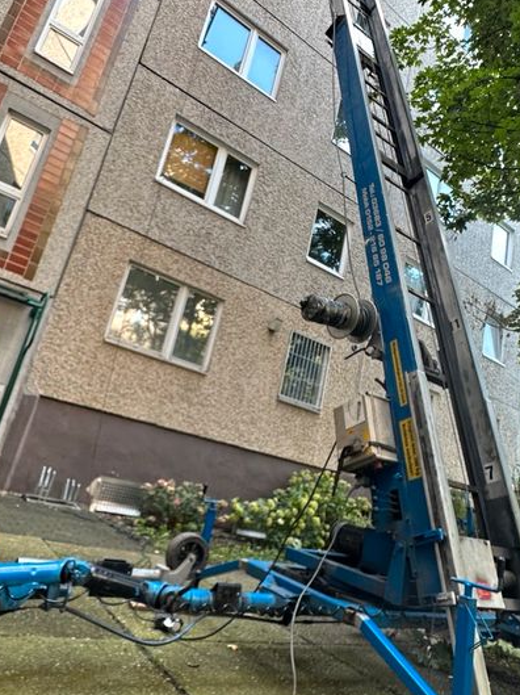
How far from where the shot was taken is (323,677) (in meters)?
3.76

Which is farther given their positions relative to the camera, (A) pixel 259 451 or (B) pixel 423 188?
(A) pixel 259 451

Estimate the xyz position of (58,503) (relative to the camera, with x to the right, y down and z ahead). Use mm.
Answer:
(-2873, 2215, 7819)

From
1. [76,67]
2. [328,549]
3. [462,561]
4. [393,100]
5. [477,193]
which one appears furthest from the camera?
[477,193]

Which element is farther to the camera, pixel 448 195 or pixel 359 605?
pixel 448 195

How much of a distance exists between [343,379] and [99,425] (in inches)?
213

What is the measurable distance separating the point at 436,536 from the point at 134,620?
7.32 ft

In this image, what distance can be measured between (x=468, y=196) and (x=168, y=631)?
9.93 meters

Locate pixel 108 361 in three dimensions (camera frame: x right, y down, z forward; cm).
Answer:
(-244, 21, 873)

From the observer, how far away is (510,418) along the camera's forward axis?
56.0 feet

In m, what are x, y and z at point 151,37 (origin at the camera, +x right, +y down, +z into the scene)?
(-2.00, -5.76, 9.79)

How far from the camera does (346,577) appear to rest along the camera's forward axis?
3820 mm

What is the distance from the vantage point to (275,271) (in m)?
10.9

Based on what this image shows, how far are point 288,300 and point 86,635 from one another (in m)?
8.24

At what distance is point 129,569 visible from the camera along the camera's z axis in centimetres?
300

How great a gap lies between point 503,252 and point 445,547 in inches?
683

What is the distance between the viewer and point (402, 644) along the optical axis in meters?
5.29

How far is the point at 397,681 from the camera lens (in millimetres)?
4091

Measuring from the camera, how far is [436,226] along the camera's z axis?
4468 millimetres

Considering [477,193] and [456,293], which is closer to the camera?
[456,293]

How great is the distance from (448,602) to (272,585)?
1.43 metres

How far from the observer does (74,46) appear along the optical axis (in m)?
8.93

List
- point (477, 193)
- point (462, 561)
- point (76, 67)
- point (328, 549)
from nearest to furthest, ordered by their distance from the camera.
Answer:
point (462, 561)
point (328, 549)
point (76, 67)
point (477, 193)
